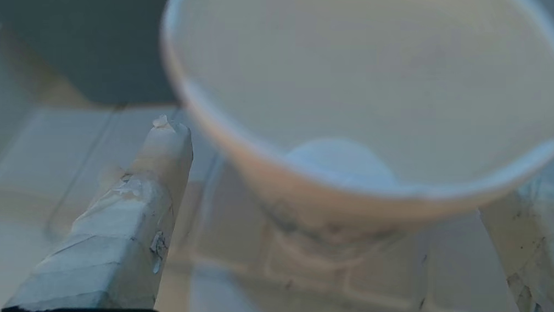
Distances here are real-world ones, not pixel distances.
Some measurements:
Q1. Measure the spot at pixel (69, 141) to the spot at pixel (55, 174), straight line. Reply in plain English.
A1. The distance is about 2.4 centimetres.

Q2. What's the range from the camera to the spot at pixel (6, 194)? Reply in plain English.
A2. Roughly 22.3 centimetres from the viewpoint.

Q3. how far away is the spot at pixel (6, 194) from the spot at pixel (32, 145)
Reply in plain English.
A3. 3.5 centimetres

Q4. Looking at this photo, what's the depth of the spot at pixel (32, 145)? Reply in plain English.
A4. Roughly 24.1 centimetres.

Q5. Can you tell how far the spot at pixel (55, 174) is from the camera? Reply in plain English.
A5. Roughly 22.8 centimetres from the viewpoint.

